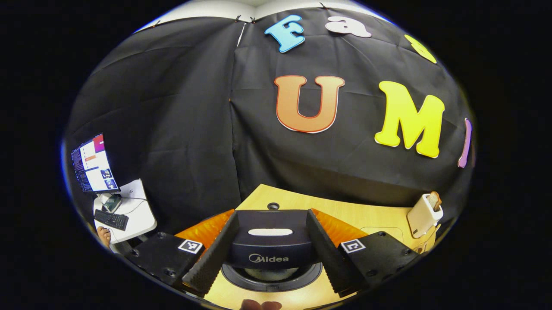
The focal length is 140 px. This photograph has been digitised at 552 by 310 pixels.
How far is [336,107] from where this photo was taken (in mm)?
454

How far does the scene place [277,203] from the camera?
0.57 m

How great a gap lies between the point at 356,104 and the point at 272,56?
51.3 cm

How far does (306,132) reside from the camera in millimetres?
544

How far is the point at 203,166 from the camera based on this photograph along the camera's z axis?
0.72 meters

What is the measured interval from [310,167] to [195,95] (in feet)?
2.33

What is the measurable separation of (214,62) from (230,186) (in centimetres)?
88.5

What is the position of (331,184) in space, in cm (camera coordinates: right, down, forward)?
(24.8, 13.6, 55.5)

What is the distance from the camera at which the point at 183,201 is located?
0.71m

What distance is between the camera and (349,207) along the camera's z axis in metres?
0.51

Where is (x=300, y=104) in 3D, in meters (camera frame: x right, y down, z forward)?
(0.110, -0.254, 0.536)

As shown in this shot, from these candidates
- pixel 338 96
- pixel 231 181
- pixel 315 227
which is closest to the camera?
pixel 315 227

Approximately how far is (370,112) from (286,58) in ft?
1.58

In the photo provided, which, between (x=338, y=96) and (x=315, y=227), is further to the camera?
(x=338, y=96)

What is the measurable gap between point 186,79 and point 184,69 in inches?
2.99

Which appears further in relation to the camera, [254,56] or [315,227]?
[254,56]

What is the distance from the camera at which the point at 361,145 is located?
43.3 centimetres

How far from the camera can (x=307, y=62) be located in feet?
1.51

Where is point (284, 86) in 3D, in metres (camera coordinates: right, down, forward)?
(0.043, -0.368, 0.555)

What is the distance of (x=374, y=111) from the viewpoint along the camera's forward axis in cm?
36.7

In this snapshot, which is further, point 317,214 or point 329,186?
point 329,186

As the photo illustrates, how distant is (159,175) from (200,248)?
813mm

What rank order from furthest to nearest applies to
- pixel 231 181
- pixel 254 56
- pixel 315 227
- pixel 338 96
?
1. pixel 231 181
2. pixel 254 56
3. pixel 338 96
4. pixel 315 227
